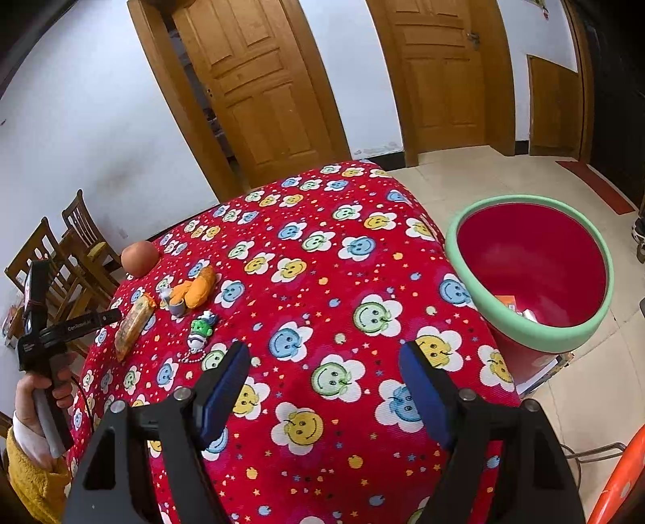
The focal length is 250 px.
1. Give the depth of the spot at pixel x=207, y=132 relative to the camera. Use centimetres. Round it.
137 cm
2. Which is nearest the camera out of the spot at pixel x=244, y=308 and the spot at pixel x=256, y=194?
The spot at pixel x=244, y=308
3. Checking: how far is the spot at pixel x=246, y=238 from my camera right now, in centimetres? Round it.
33 cm
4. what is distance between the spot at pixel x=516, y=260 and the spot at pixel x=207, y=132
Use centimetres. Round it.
184 cm
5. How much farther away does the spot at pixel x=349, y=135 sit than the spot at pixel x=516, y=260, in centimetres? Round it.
101 cm
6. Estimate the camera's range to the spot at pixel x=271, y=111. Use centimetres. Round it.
141 cm
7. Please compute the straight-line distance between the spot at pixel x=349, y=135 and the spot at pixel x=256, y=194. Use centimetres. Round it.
121 cm
